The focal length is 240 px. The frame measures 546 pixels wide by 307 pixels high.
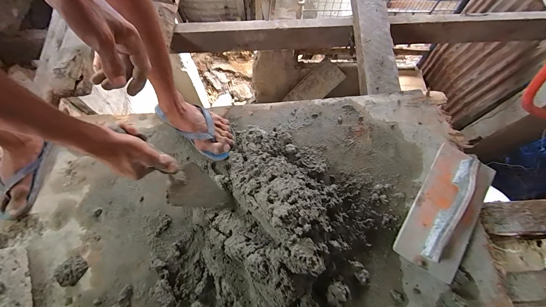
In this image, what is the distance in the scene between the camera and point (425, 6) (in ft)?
6.88

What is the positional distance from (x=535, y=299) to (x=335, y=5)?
200.2 cm

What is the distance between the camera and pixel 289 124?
2.055 ft

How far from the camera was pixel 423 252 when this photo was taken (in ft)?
1.69

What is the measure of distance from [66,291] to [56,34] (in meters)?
0.78

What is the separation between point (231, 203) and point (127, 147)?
0.25 meters

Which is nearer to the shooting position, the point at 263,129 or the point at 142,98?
the point at 263,129

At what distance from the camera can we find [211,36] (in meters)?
0.92

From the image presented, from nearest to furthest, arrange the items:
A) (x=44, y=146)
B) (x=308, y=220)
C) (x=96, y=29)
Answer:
(x=96, y=29) → (x=308, y=220) → (x=44, y=146)

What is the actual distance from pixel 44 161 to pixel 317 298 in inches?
28.01

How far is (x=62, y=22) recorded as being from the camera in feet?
2.63

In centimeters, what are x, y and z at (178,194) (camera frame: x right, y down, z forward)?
(-18.2, 7.9, 46.9)

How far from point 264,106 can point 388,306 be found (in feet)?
1.75

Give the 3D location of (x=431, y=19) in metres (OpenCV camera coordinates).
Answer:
(0.585, -0.494, 0.901)

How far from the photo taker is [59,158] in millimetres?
604

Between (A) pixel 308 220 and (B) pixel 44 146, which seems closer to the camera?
(A) pixel 308 220

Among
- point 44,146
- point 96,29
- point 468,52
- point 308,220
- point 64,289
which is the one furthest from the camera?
point 468,52

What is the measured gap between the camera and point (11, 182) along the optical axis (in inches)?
20.92

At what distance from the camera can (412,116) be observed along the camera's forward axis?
62.7 cm

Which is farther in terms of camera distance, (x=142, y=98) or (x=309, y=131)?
(x=142, y=98)

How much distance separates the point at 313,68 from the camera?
2.32 metres

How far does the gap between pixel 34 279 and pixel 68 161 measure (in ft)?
0.85

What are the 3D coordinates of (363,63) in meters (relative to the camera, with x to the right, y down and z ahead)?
(0.289, -0.288, 0.782)
